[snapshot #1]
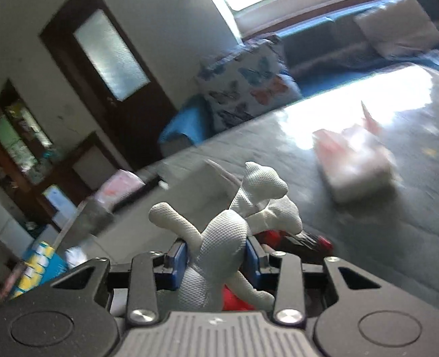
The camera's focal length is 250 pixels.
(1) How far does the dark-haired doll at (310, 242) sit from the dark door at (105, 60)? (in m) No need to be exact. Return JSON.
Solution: {"estimate_m": 2.7}
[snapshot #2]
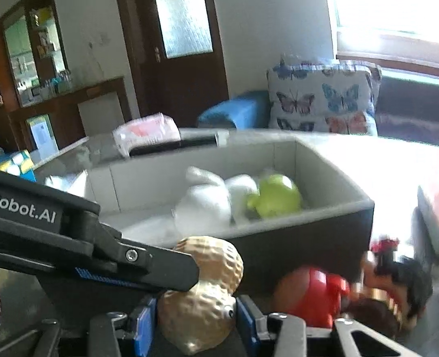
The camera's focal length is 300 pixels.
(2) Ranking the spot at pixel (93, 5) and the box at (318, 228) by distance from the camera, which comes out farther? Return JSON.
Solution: {"estimate": "spot at pixel (93, 5)"}
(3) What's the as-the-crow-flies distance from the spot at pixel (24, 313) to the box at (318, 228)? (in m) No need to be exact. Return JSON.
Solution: {"estimate_m": 0.3}
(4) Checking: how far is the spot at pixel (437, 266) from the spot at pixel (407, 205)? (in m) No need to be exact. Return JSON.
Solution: {"estimate_m": 0.1}
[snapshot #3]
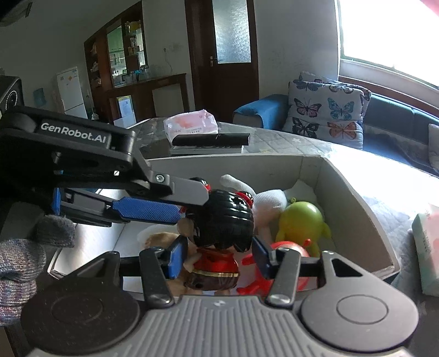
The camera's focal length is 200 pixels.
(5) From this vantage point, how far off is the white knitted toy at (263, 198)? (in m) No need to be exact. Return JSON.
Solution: {"estimate_m": 0.2}
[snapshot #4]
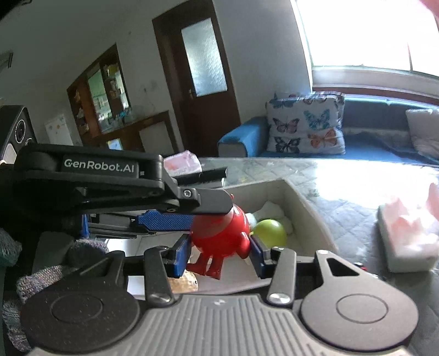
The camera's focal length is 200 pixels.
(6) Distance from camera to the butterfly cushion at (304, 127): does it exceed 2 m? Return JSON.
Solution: {"estimate": false}
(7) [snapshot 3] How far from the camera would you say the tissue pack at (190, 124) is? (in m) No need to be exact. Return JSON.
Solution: {"estimate_m": 0.5}
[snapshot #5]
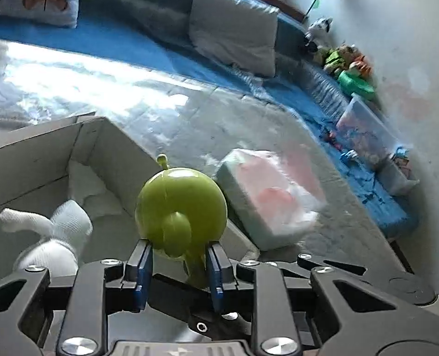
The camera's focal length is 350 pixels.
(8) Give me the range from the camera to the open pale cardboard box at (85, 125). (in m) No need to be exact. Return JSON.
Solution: {"estimate_m": 0.3}
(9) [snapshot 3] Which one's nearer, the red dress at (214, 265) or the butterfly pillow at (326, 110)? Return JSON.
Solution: {"estimate": "red dress"}
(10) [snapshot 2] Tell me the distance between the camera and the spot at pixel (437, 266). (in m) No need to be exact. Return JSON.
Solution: {"estimate_m": 0.2}
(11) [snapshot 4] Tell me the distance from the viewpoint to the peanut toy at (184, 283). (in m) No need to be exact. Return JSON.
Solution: {"estimate_m": 0.2}
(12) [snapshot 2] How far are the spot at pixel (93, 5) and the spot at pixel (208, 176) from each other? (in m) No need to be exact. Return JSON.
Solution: {"estimate_m": 2.8}
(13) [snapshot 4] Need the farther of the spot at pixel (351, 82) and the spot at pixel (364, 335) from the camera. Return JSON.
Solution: {"estimate": "spot at pixel (351, 82)"}
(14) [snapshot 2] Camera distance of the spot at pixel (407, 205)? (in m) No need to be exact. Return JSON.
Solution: {"estimate_m": 0.3}
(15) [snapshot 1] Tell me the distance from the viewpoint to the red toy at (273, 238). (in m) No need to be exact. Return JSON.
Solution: {"estimate_m": 0.2}
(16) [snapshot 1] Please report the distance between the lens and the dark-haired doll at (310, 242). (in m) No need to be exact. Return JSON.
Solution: {"estimate_m": 0.2}
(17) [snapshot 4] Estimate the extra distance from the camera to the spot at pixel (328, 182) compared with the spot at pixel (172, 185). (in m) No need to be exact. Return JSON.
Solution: {"estimate_m": 0.3}
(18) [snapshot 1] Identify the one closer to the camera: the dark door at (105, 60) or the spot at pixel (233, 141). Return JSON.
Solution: {"estimate": "spot at pixel (233, 141)"}
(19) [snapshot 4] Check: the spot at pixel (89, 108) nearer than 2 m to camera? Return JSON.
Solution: {"estimate": false}
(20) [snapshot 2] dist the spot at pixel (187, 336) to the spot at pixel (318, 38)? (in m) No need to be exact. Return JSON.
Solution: {"estimate_m": 2.0}
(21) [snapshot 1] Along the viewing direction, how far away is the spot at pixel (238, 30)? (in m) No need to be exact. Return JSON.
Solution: {"estimate_m": 2.1}
